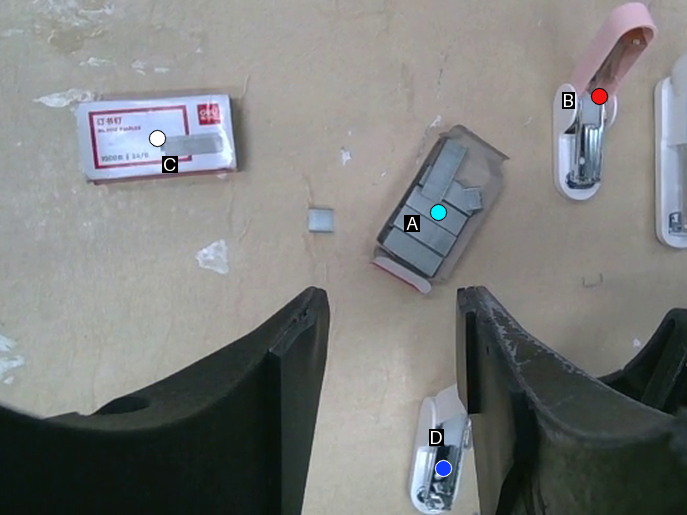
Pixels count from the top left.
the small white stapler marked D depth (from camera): 0.304 meters
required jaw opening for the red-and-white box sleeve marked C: 0.038 meters
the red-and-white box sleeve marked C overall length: 0.070 meters
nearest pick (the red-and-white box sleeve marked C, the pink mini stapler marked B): the red-and-white box sleeve
